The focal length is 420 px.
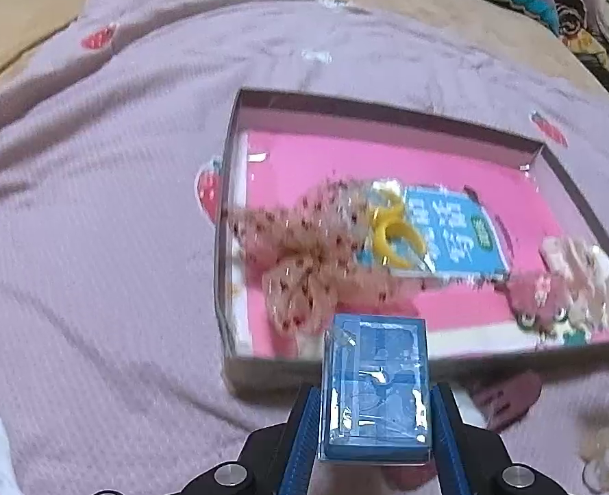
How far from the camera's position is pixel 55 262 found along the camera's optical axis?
0.744 ft

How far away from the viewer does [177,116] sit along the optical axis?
0.32 metres

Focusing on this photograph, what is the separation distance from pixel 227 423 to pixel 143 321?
7.0 centimetres

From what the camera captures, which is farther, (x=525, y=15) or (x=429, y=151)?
(x=525, y=15)

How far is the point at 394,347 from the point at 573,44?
1.83 metres

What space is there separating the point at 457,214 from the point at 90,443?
0.949 feet

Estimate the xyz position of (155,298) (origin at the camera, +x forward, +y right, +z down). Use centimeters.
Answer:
(22.2, -8.3, 2.6)

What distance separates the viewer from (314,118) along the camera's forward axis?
33.8cm

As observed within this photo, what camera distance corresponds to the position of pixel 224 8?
19.22 inches

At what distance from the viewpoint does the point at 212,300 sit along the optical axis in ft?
0.75

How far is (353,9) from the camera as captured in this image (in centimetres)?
56.6

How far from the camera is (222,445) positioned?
0.592ft

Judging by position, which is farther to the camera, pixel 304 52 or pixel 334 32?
pixel 334 32

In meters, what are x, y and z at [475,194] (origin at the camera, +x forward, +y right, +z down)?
(0.339, 0.145, -0.048)

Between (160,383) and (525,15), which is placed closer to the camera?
(160,383)

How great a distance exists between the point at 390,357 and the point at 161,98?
309 millimetres

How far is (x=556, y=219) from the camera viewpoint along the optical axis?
0.35 m

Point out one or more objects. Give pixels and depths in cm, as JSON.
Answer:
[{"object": "blanket", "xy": [51, 270], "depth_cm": 22.2}, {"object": "blue case", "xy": [377, 393], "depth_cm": 10.6}, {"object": "tray", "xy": [588, 219], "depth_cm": 31.4}]
